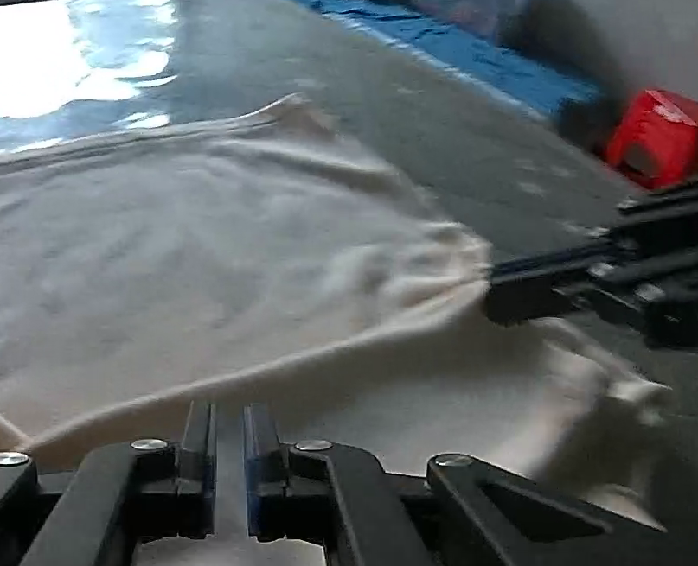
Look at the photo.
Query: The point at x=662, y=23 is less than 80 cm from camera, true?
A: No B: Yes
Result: A
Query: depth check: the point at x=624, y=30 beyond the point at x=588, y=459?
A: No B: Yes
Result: B
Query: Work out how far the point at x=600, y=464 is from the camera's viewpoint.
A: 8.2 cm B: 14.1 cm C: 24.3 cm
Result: C
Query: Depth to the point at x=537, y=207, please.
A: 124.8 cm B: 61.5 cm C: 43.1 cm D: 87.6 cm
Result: C
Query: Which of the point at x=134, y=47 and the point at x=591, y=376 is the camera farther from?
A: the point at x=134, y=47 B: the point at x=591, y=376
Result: A
